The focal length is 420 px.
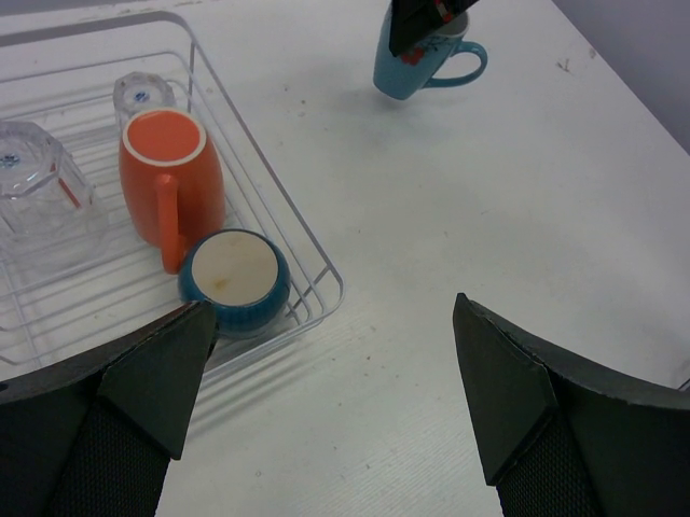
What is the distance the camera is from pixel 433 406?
0.392 metres

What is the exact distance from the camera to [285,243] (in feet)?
1.399

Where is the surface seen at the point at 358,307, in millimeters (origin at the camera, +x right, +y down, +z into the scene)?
(6, 45, 416)

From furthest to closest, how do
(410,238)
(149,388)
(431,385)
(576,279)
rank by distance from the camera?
(576,279) > (410,238) > (431,385) > (149,388)

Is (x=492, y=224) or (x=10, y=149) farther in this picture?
(x=492, y=224)

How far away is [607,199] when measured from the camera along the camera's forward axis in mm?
558

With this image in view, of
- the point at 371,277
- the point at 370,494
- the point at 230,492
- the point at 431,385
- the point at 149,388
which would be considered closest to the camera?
the point at 149,388

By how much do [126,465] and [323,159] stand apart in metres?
0.417

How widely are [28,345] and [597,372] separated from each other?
403 mm

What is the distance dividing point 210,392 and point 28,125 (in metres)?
0.242

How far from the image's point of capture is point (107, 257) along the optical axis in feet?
1.244

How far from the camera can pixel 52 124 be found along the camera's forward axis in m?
0.421

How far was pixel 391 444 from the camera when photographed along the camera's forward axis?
370 mm

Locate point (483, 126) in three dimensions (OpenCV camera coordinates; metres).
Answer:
(0.176, -0.182, 0.561)

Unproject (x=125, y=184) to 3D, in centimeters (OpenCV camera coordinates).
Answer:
(-16.9, -5.8, 31.2)

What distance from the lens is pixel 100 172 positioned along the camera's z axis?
41.1 centimetres

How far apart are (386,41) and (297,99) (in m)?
0.136

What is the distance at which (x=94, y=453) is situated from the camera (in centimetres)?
8.4

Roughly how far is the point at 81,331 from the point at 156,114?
0.628ft

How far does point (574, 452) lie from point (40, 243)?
0.384 metres

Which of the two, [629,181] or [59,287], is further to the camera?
[629,181]

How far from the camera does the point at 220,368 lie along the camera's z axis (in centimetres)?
35.5

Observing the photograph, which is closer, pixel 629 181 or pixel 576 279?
pixel 576 279
